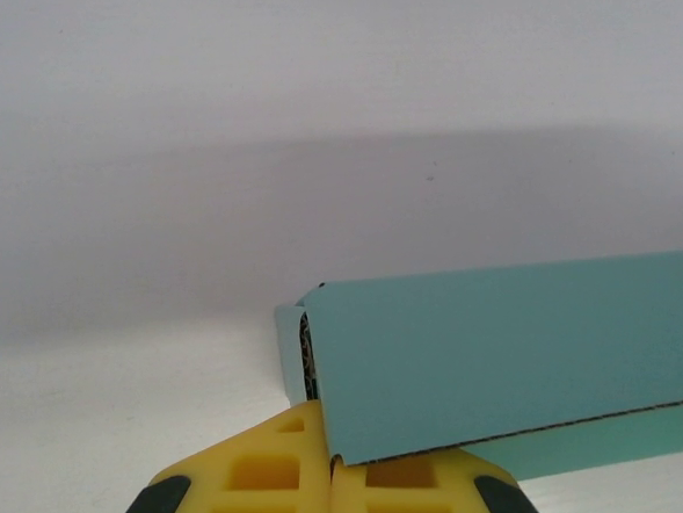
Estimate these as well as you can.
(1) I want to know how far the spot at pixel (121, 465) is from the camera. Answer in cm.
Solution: 16.7 cm
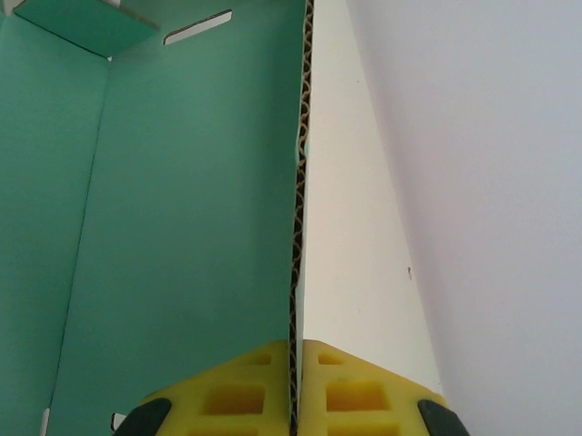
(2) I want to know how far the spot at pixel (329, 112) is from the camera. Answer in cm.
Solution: 37.2 cm
